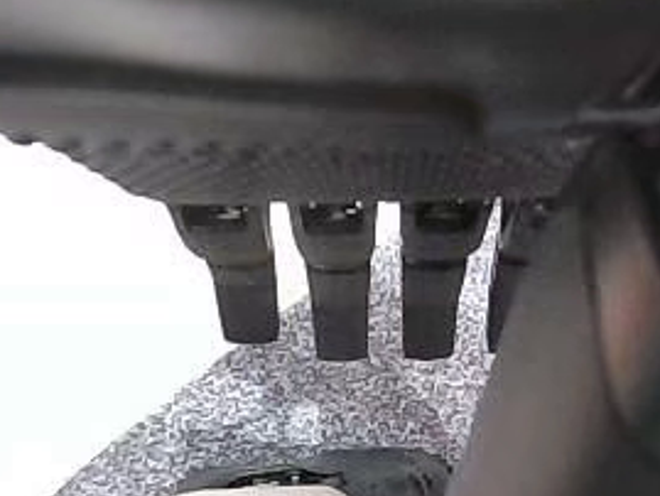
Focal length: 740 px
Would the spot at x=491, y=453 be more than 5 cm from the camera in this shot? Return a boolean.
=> true
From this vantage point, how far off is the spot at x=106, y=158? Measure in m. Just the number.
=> 0.088
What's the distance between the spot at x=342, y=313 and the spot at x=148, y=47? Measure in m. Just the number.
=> 0.162
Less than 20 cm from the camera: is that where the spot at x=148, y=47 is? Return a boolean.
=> true
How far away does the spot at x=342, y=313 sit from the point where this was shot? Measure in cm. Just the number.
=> 22.1
